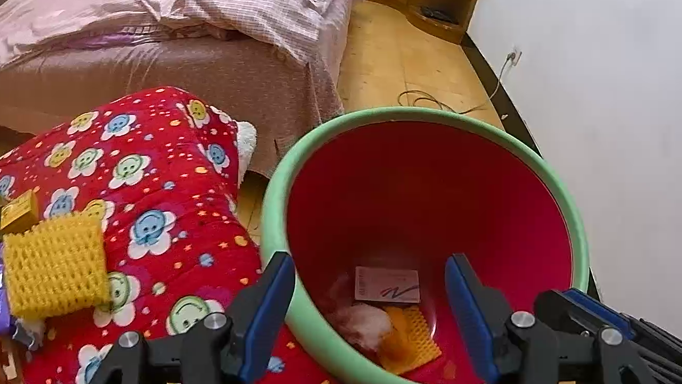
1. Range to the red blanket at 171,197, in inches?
Maybe 7.5 in.
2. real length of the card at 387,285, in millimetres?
I'd say 87 mm.
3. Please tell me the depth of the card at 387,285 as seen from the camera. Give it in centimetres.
I'd estimate 40.5 cm.
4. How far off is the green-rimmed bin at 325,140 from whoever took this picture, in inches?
The camera is 9.2 in from the green-rimmed bin at 325,140.
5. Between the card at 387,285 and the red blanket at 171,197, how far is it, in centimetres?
Estimated: 29.7 cm.
